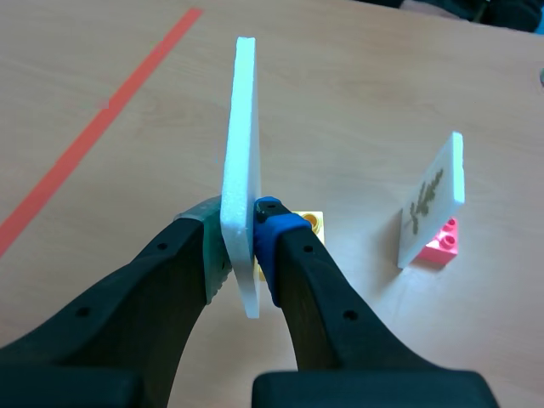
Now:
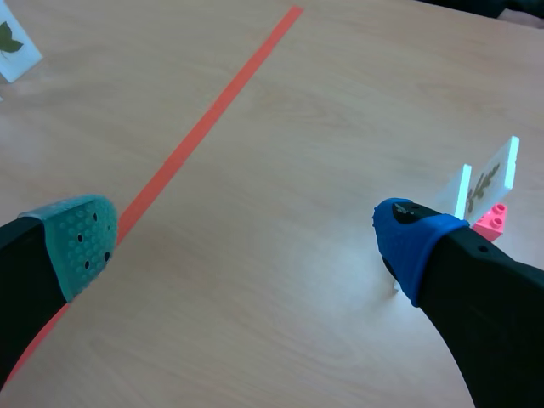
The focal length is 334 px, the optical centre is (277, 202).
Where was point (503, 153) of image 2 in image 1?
[446, 155]
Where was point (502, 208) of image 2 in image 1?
[453, 223]
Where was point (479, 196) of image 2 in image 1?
[424, 212]
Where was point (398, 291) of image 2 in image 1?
hidden
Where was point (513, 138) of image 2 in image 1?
[455, 136]
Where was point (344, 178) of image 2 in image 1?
hidden
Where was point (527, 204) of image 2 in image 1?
[476, 212]
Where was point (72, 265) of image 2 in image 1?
on the gripper
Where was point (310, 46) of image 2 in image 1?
[212, 49]
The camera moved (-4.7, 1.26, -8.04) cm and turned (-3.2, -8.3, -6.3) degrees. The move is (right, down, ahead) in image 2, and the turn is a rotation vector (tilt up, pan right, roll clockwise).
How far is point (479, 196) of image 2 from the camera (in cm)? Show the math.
Match in image 1: (424, 212)
Lens distortion: small
Without the rotation = (424, 212) rotated by (3.2, 8.3, 6.3) degrees = (485, 214)
Disparity in y = 214 − 196 = 18 px
Pixels from centre = 214 − 202 = 12 px
Depth = (focal length × move down − pixels from centre × move ahead) ÷ disparity = (334 × 1.26 − 12 × (-8.04)) ÷ 18 = (420.84 − (-96.48)) ÷ 18 = 517.32 ÷ 18 = 28.7 cm
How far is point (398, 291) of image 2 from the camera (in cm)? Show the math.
Match in image 1: hidden, so can't triangulate
Estimated depth ≈ 30.5 cm
